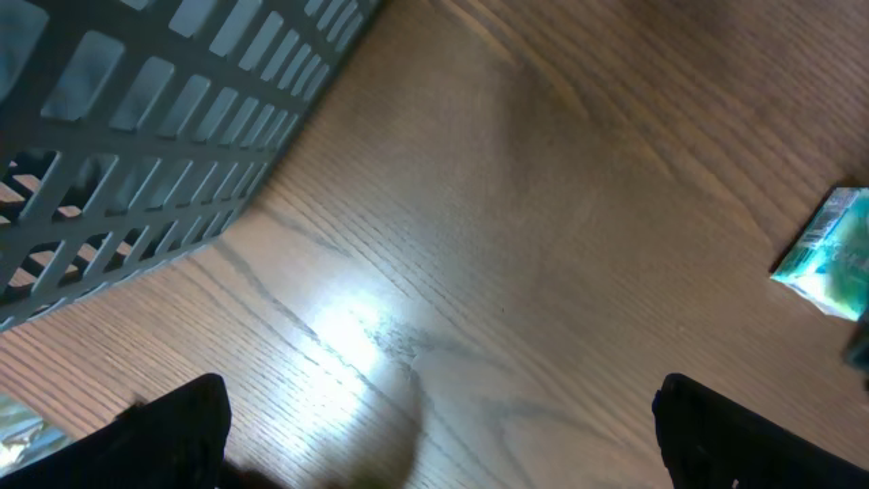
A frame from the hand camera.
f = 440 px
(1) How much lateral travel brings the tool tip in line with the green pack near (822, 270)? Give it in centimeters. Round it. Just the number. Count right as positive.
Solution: +25
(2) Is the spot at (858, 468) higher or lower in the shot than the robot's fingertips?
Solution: lower
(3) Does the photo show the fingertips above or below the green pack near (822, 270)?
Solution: below
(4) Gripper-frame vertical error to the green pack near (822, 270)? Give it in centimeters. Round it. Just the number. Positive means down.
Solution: +7
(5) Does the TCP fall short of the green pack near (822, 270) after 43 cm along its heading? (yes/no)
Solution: no
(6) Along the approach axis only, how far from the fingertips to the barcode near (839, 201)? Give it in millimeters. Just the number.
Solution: 208
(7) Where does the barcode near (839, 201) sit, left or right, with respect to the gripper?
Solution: right
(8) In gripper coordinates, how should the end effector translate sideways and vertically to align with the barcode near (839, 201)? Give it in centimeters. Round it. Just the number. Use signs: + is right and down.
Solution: +27, +3
